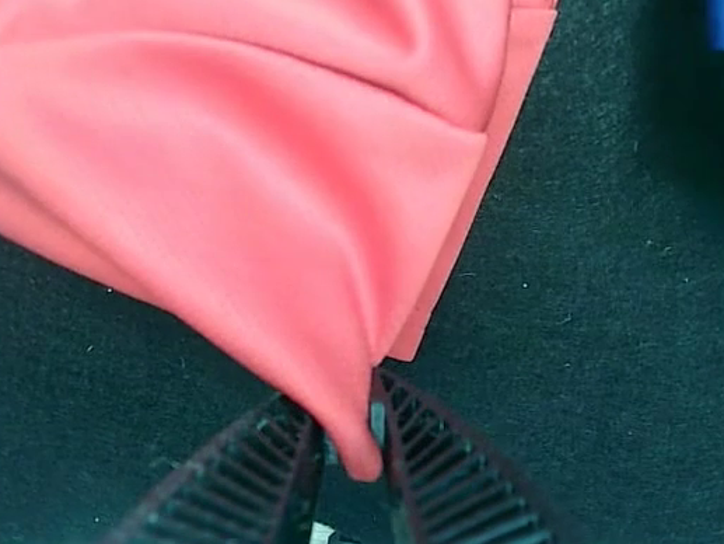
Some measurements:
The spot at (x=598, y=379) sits 20 cm from the camera.
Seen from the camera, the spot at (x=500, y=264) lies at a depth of 19 cm.
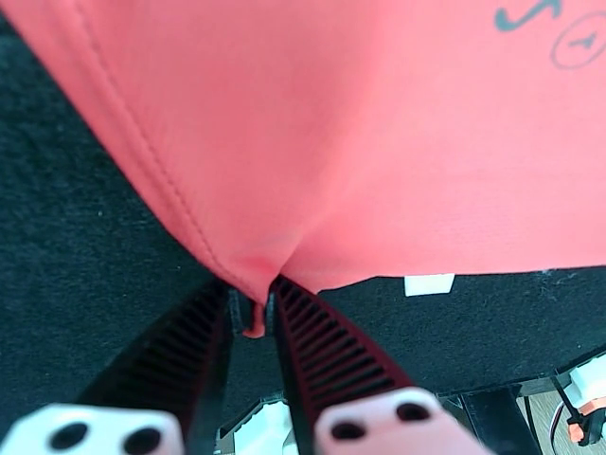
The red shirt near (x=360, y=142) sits 11 cm from the camera.
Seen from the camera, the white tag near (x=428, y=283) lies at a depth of 17 cm.
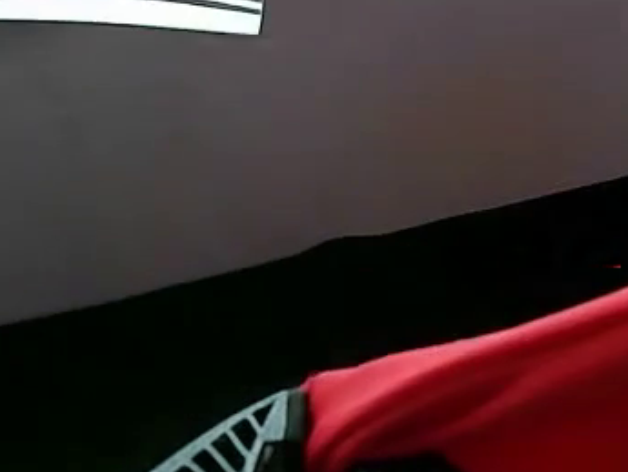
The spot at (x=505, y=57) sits 51 cm from the camera.
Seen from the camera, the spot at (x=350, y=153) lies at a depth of 56 cm.
